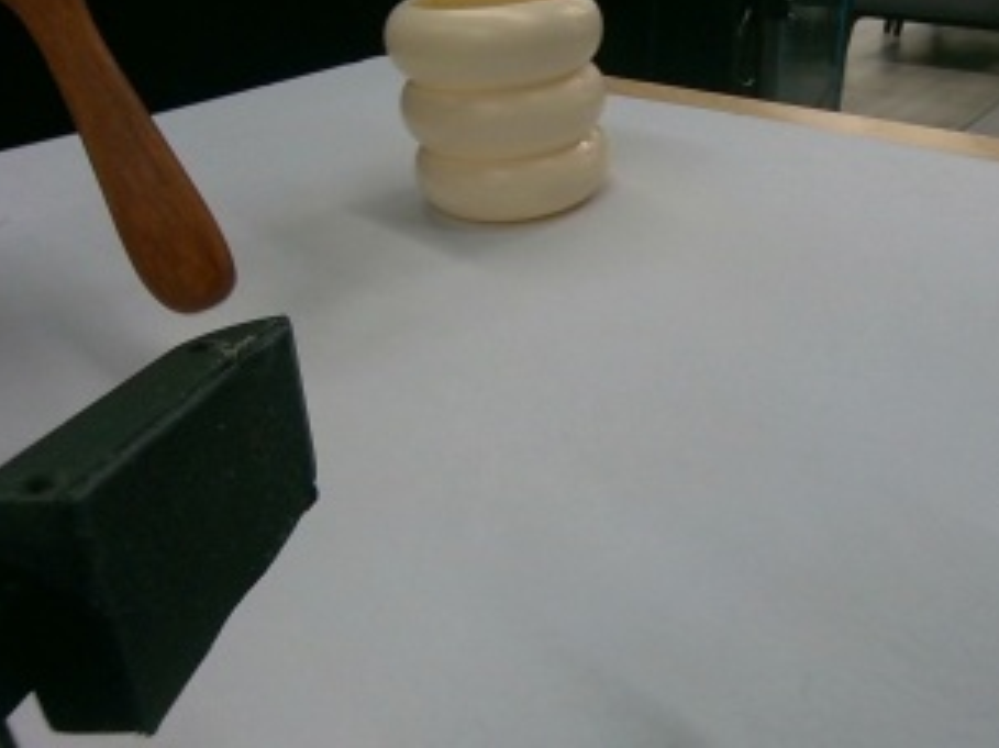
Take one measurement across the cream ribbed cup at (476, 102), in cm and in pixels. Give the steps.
Real size ~ 9.8 cm
Edge pixels: (400, 107), (604, 96)
Size in the image = sqrt((604 - 400)**2 + (107 - 96)**2) = 204 px
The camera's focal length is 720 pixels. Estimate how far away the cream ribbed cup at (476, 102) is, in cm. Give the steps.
Distance = focal length * real size / size in the image = 720 * 9.8 / 204 = 34.6 cm
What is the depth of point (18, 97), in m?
0.652
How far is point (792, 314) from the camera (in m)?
0.277
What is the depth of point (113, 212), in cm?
22.3
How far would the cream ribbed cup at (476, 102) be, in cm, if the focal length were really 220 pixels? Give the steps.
Distance = focal length * real size / size in the image = 220 * 9.8 / 204 = 10.6 cm
